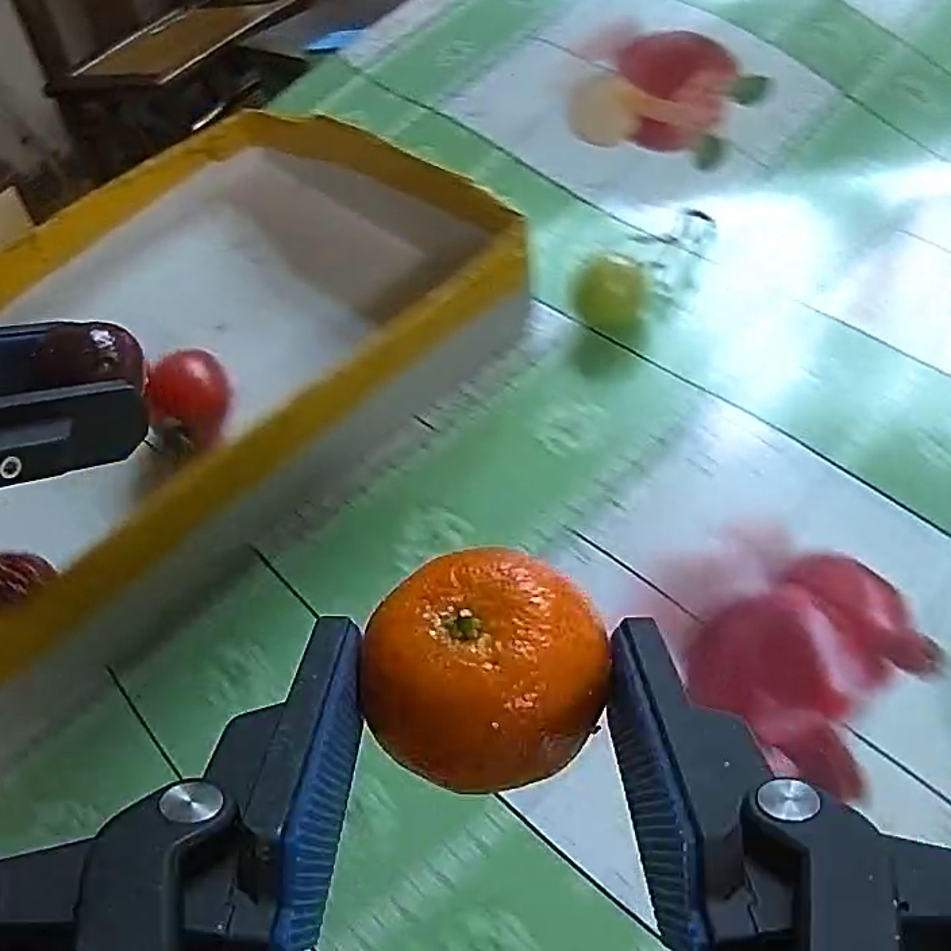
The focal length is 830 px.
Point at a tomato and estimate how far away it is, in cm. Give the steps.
Pixel: (189, 391)
Endpoints: (172, 425), (212, 354)
Span in the image = √((212 − 172)² + (425 − 354)²) = 81 px
Physical span ≈ 2.7 cm
Distance = focal length × physical span / span in the image = 830 × 2.7 / 81 = 27.7 cm
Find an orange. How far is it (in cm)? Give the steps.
Pixel: (489, 658)
Endpoints: (361, 670), (609, 670)
Span in the image = 609 − 361 = 248 px
Physical span ≈ 3.4 cm
Distance = focal length × physical span / span in the image = 830 × 3.4 / 248 = 11.4 cm
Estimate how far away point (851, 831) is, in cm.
7.0
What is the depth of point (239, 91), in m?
1.46
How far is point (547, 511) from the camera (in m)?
0.24
